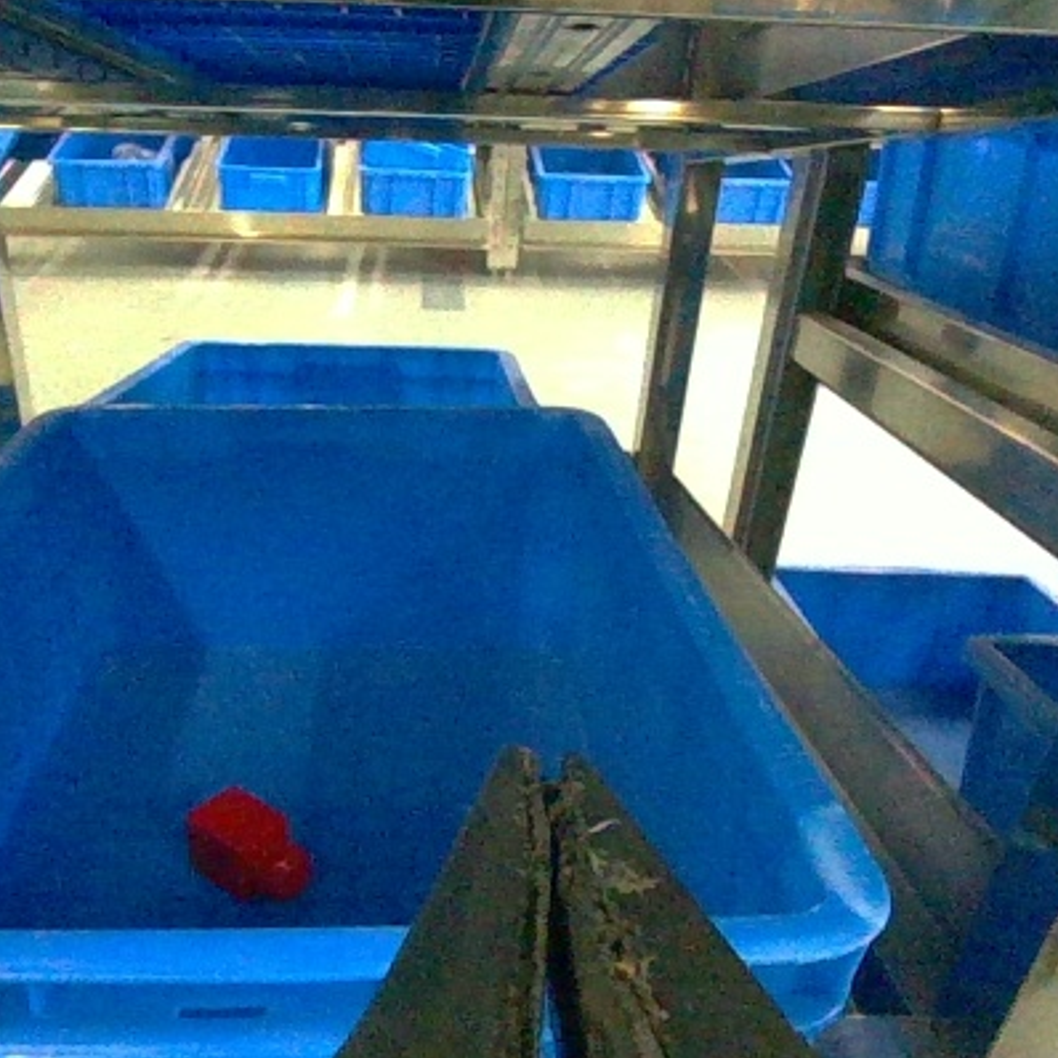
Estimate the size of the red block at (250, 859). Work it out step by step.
Actual size ≈ 5.5 cm
Opposite edges: (213, 796), (274, 899)
Apparent size = √((274 - 213)² + (899 - 796)²) = 120 px
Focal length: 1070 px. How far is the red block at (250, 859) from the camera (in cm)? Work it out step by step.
Depth = focal length · actual size / apparent size = 1070 · 5.5 / 120 = 49.0 cm
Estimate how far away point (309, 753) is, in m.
0.599
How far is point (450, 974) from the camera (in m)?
0.071
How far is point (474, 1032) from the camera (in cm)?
6.6
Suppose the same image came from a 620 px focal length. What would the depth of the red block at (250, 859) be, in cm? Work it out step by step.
Depth = focal length · actual size / apparent size = 620 · 5.5 / 120 = 28.4 cm
